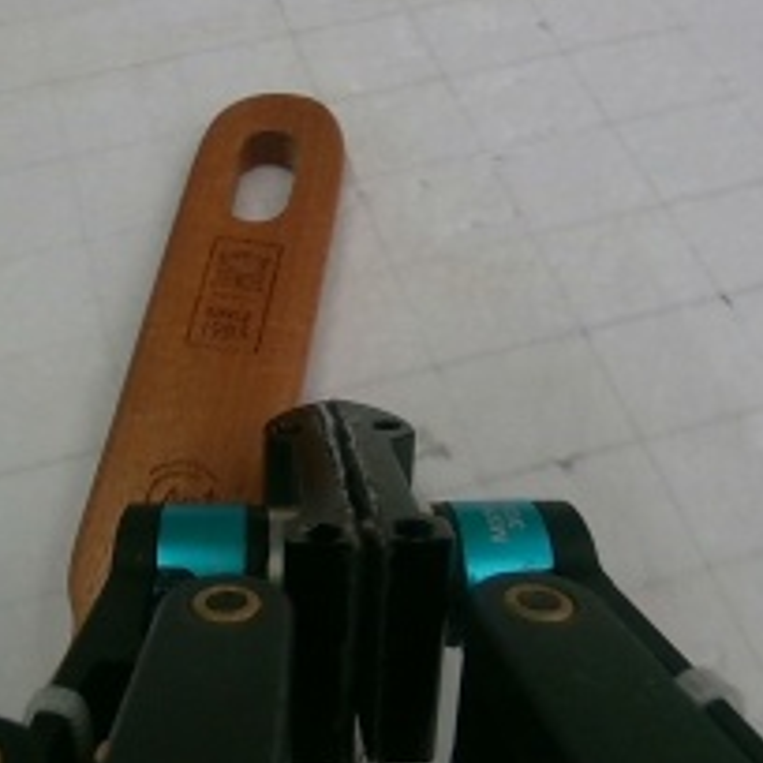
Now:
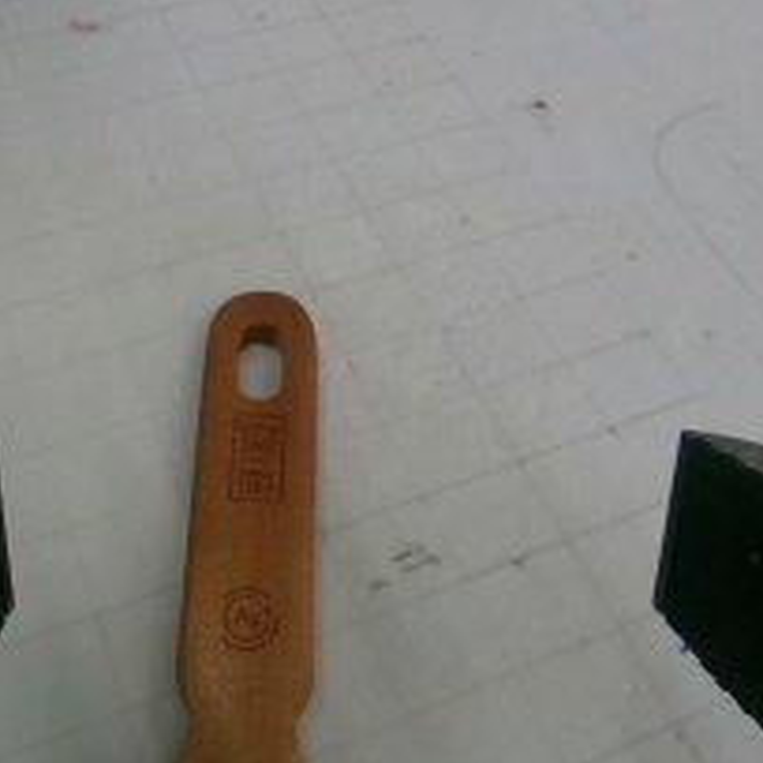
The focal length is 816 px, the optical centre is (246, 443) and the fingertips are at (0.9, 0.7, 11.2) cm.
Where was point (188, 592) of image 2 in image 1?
[106, 461]
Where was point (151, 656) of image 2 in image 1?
[37, 544]
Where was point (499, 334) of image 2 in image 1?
[573, 167]
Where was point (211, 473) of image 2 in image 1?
[168, 308]
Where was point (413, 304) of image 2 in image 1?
[458, 125]
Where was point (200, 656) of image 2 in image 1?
[104, 545]
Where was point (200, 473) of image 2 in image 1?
[153, 309]
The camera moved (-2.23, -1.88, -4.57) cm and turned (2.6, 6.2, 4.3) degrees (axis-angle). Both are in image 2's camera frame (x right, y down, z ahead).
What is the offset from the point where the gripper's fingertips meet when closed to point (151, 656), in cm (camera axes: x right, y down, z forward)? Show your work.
Match in image 1: (37, 544)
Lens distortion: small
Without the rotation = (37, 544) rotated by (-2.6, -6.2, -4.3) degrees = (-52, 605)
Parallax in x = -52 - 151 = -203 px
Pixels from centre = -52 - 246 = -298 px
Depth = (focal length × move right - pixels from centre × move ahead) / parallax = (816 × (-2.23) - (-298) × (-4.57)) / (-203) = (-1819.68 - 1361.86) / (-203) = -3181.54 / (-203) = 15.7 cm
Right of the camera = (x - centre x) × depth / focal length = (151 - 246) × 15.7 / 816 = -1.8 cm
Down from the camera = (y - centre y) × depth / focal length = (656 - 443) × 15.7 / 816 = 4.1 cm
From the fingertips = (right, down, depth) - fingertips = (-1.8, 4.1, 15.7) - (0.9, 0.7, 11.2) = (-2.7, 3.4, 4.5) cm
Would closing now pinch that exact spot? no
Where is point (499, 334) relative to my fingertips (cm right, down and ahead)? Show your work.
Match in image 1: (573, 167)
Lens distortion: small
Without the rotation = (573, 167) rotated by (-2.6, -6.2, -4.3) degrees = (452, 197)
Parallax in y = 197 - 334 = -137 px
Pixels from centre = 197 - 443 = -246 px
Depth = (focal length × move down - pixels from centre × move ahead) / parallax = (816 × (-1.88) - (-246) × (-4.57)) / (-137) = (-1534.08 - 1124.22) / (-137) = -2658.3 / (-137) = 19.4 cm
Right of the camera = (x - centre x) × depth / focal length = (499 - 246) × 19.4 / 816 = 6.0 cm
Down from the camera = (y - centre y) × depth / focal length = (334 - 443) × 19.4 / 816 = -2.6 cm
From the fingertips = (right, down, depth) - fingertips = (6.0, -2.6, 19.4) - (0.9, 0.7, 11.2) = (5.1, -3.3, 8.2) cm
Would closing now pinch that exact spot? no
